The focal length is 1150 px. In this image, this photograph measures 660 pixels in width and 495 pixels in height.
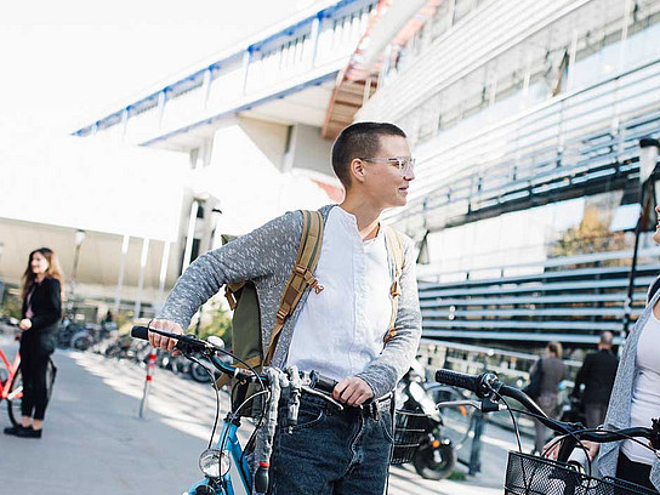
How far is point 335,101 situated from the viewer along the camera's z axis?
45.6 meters

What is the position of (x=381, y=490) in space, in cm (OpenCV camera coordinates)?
(16, 74, 347)

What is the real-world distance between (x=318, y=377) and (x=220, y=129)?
5239 centimetres

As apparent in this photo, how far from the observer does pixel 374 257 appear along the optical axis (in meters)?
3.52

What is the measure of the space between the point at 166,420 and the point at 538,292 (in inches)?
364

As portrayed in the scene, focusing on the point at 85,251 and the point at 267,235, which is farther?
the point at 85,251

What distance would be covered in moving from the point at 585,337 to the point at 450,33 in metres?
11.3

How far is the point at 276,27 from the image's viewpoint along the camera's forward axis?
5159 centimetres

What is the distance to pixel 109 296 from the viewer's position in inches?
2634

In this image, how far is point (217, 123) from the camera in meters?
55.0

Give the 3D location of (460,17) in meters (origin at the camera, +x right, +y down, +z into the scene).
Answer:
(3.22, -5.65, 28.57)

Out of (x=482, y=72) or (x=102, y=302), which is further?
(x=102, y=302)

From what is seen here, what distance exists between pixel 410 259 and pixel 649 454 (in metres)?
1.08

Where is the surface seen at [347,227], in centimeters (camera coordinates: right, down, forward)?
(5, -6, 352)

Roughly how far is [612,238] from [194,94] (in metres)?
46.2

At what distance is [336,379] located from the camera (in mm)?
3316

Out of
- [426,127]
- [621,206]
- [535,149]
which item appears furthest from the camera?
[426,127]

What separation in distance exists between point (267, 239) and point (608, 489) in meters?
1.30

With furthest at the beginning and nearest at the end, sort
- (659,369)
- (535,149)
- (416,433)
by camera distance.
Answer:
(535,149) → (416,433) → (659,369)

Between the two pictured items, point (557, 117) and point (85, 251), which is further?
point (85, 251)

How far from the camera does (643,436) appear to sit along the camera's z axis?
263 cm

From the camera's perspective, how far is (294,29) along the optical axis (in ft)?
166

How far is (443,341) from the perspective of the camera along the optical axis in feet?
87.9
